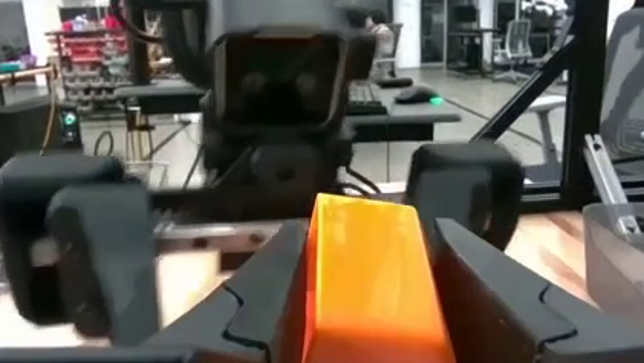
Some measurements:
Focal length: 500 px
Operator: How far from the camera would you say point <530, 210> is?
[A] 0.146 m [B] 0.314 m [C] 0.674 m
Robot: C
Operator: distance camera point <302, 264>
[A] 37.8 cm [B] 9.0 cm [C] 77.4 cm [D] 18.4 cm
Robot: B
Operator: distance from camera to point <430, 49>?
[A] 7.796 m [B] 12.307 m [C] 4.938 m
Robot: C
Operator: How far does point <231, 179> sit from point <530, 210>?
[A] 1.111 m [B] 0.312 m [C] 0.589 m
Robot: C
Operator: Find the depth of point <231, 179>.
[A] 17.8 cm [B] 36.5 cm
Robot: A
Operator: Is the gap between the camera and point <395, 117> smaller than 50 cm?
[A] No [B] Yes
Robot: A
